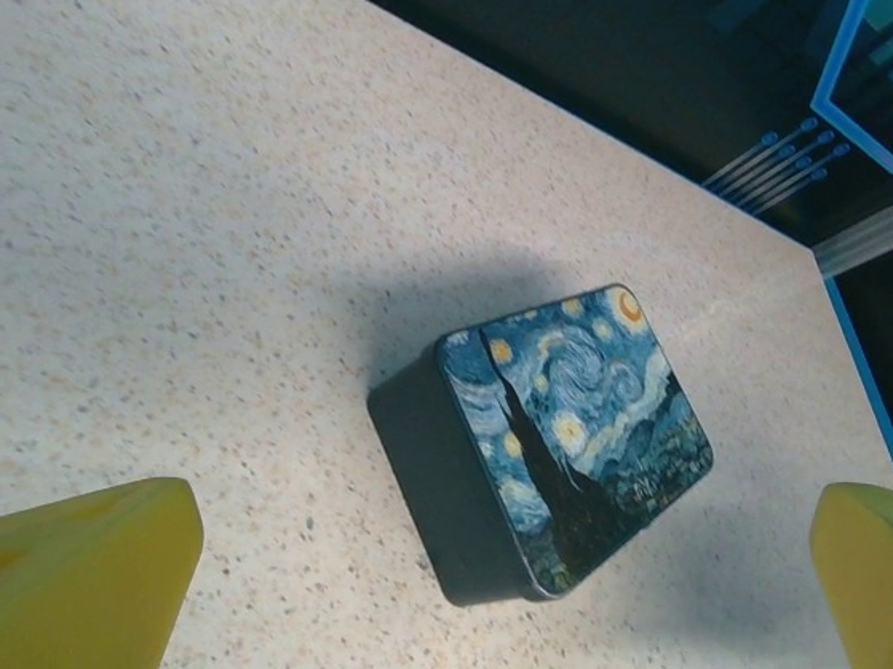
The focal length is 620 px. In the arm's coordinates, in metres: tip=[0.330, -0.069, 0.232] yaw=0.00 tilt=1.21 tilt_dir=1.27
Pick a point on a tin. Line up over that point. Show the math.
Tin: at (577, 430)
Going straight down, the gripper lands at: (149, 641)
Gap right in the image ≈ 0.158 m
Gap up in the image ≈ 0.103 m
Image right, in the arm's axes = (cos(yaw), sin(yaw)) = (cos(0.00), sin(0.00)) = (1.000, 0.000)
Image up, in the arm's axes = (-sin(yaw), cos(yaw)) = (0.000, 1.000)
Move = gap right × image right + gap up × image up = 0.158 × (1.000, 0.000) + 0.103 × (0.000, 1.000) = (0.158, 0.103) m
Target = tip + move = (0.330, -0.069) + (0.158, 0.103) = (0.488, 0.034) m
Distance to move = √(0.158² + 0.103²) = 0.189 m
Lined up before moving (within 0.02 m)? 0.189 ≥ 0.02, so no
